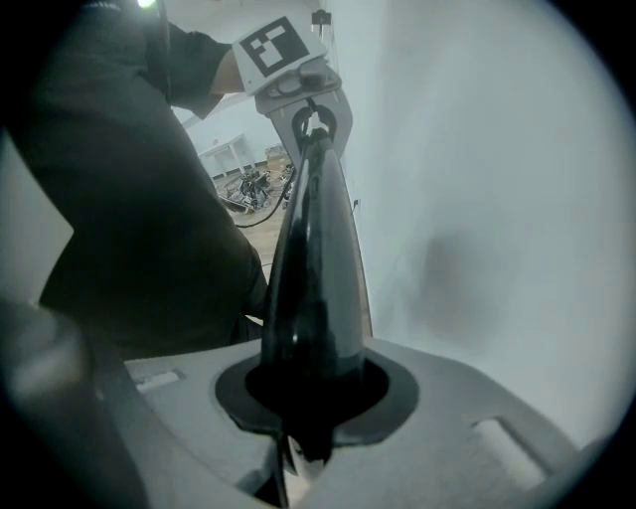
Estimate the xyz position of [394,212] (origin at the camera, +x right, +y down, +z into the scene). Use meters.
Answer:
(0.241, -0.141, 0.452)

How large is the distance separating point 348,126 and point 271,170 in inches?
95.66

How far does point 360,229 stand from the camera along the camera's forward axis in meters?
1.094

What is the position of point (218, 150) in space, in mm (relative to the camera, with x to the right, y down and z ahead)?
(-1606, -1644, 1792)

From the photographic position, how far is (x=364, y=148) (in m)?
0.665

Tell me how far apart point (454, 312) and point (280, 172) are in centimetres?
244.7

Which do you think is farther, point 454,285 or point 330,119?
point 454,285

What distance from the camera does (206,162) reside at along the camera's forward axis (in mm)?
2016

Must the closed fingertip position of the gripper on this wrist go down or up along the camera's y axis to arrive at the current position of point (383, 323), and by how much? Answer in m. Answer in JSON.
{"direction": "down", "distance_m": 0.273}

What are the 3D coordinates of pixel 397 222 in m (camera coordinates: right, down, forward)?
(0.243, -0.104, 0.433)

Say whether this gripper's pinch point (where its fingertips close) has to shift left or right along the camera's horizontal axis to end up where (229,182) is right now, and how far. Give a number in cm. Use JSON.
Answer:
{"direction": "left", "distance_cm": 144.6}

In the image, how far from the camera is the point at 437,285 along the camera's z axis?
0.249 meters

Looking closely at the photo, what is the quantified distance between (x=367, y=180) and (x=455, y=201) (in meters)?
0.631

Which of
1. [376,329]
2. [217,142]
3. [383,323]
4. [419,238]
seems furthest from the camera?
[217,142]

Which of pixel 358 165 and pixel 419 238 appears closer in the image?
pixel 419 238

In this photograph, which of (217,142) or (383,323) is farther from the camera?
(217,142)

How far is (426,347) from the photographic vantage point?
10.69 inches

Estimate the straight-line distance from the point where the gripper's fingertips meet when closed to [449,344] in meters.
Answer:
0.277

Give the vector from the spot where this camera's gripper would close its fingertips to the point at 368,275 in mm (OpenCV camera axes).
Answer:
(321, 83, 849)

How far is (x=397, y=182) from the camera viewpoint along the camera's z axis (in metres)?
0.397

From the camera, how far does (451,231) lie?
0.205 meters

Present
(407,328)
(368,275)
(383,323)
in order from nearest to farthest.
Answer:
(407,328), (383,323), (368,275)

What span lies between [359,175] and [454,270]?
89.3cm

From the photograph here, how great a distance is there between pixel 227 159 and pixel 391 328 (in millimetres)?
3089

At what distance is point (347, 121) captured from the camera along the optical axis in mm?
139

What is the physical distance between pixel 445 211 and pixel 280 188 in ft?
6.358

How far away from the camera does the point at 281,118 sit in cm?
14.0
